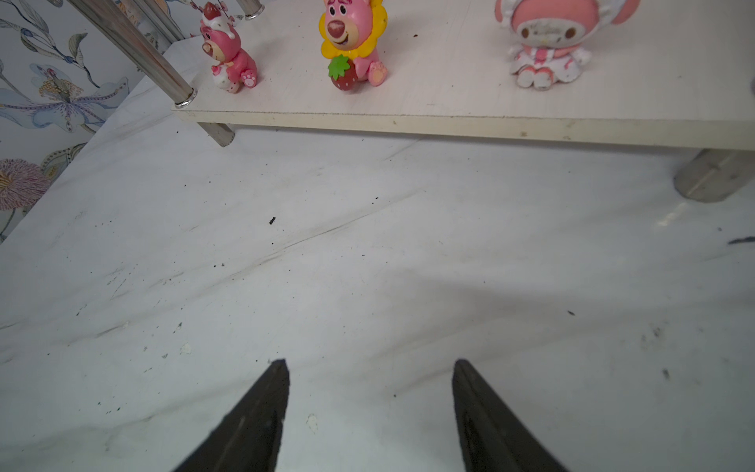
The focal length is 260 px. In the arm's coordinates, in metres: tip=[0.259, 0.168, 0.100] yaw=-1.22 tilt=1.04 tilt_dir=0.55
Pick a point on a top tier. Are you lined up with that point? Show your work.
Top tier: at (662, 89)
Spot straight below the gripper: (410, 381)
Error right in the picture ~ 0.149 m
Error up in the picture ~ 0.114 m
Picture right, in the arm's axes = (cos(yaw), sin(yaw)) = (cos(-1.22), sin(-1.22)) = (0.344, -0.939)
Picture up, in the arm's axes = (-sin(yaw), cos(yaw)) = (0.939, 0.344)
Move = error right * picture right + error up * picture up = 0.149 * (0.344, -0.939) + 0.114 * (0.939, 0.344) = (0.158, -0.101) m
Target = tip + move = (0.259, 0.168) + (0.158, -0.101) = (0.417, 0.067) m
Distance to move = sqrt(0.158**2 + (-0.101)**2) = 0.188 m
Lined up (within 0.02 m)? 0.188 >= 0.02, so no
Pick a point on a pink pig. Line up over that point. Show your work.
Pink pig: at (234, 71)
Spot straight below the gripper: (410, 381)
Error right in the picture ~ -0.135 m
Error up in the picture ~ 0.246 m
Picture right, in the arm's axes = (cos(yaw), sin(yaw)) = (cos(-1.22), sin(-1.22)) = (0.344, -0.939)
Picture up, in the arm's axes = (-sin(yaw), cos(yaw)) = (0.939, 0.344)
Move = error right * picture right + error up * picture up = -0.135 * (0.344, -0.939) + 0.246 * (0.939, 0.344) = (0.185, 0.211) m
Target = tip + move = (0.259, 0.168) + (0.185, 0.211) = (0.444, 0.379) m
Distance to move = sqrt(0.185**2 + 0.211**2) = 0.281 m
Lined up already (within 0.02 m)? 0.281 >= 0.02, so no
